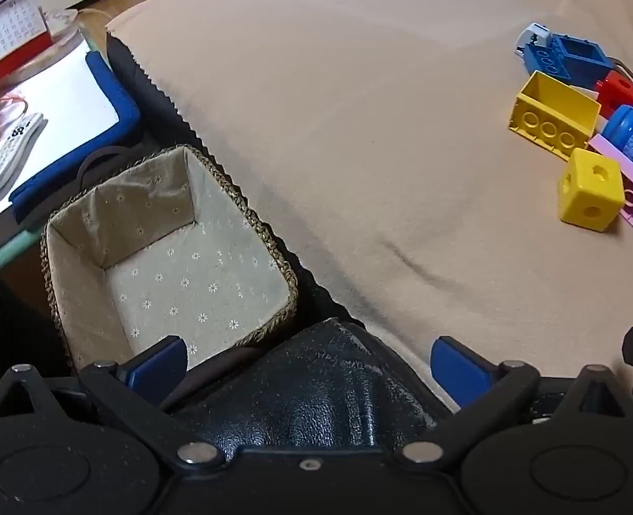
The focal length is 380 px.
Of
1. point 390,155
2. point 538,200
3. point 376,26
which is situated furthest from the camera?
point 376,26

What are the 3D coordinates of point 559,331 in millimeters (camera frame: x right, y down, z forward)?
(139, 43, 185)

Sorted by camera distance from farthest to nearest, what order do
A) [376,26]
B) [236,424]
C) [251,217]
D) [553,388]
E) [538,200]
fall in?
[376,26], [251,217], [538,200], [236,424], [553,388]

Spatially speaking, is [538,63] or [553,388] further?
[538,63]

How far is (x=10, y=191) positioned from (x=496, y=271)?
1.828 feet

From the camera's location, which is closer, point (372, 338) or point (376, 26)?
point (372, 338)

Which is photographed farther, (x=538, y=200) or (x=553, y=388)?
(x=538, y=200)

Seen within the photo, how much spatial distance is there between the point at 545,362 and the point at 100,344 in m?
0.331

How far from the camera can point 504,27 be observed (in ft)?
1.187

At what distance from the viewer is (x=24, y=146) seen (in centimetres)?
42.7

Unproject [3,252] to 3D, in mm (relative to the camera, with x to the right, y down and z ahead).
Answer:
(-427, -5, 395)

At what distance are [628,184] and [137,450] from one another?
0.939ft

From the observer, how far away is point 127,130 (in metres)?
0.435

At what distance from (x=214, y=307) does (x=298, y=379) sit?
0.177m

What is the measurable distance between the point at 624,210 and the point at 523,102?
10.8cm

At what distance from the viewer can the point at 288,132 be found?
0.292 metres

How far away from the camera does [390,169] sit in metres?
0.256

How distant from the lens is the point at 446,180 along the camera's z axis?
0.800 ft

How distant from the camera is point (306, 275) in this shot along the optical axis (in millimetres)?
285

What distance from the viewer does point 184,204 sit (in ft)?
1.317

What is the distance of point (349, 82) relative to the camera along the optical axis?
30.9 centimetres

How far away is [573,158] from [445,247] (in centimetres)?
10.5

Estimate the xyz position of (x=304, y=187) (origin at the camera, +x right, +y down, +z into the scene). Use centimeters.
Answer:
(-0.9, -5.0, 27.0)
